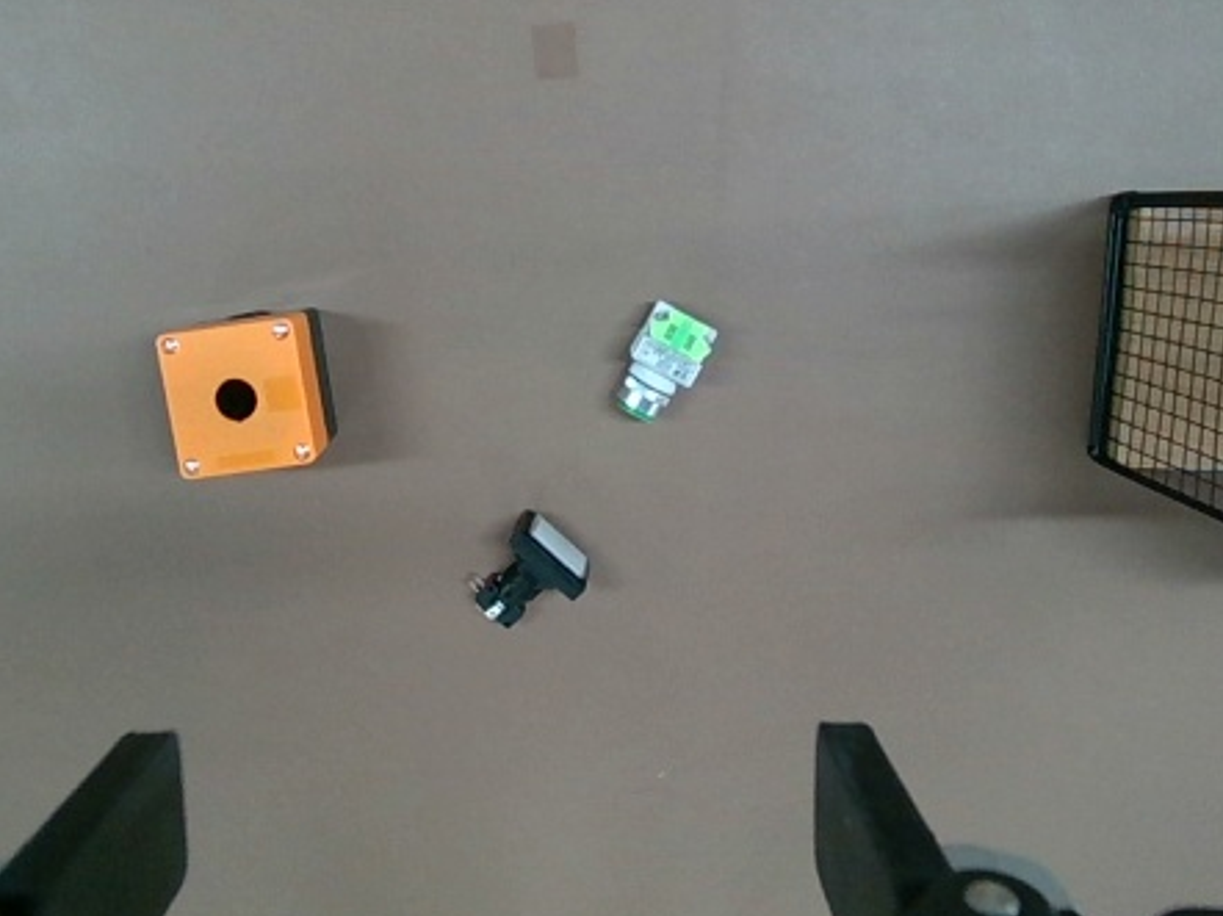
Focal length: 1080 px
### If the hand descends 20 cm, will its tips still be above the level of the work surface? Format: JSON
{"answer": true}

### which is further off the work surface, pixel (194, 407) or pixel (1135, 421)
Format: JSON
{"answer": "pixel (194, 407)"}

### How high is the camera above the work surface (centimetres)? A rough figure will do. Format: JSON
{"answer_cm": 61}

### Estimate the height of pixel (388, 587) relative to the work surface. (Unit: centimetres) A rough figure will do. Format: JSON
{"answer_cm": 0}

